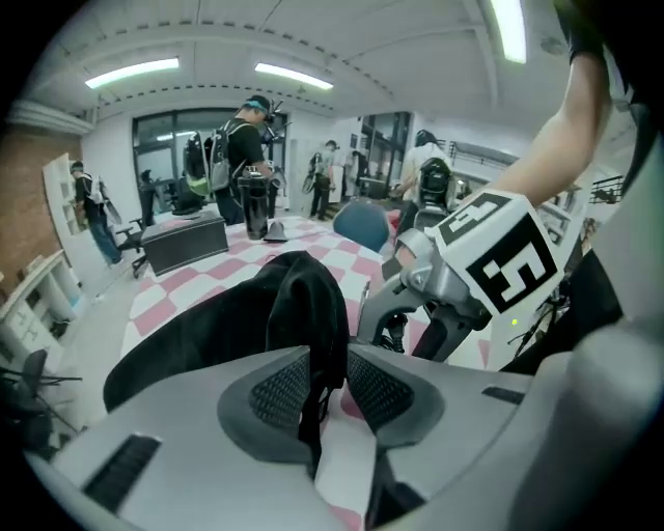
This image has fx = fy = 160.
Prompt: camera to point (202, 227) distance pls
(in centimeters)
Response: 31.3

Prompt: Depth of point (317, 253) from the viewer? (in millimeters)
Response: 423

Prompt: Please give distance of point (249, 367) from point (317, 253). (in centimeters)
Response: 36.4

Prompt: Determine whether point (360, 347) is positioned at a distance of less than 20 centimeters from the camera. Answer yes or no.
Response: Yes

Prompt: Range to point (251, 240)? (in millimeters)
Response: 460

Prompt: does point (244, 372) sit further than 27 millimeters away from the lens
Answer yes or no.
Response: Yes

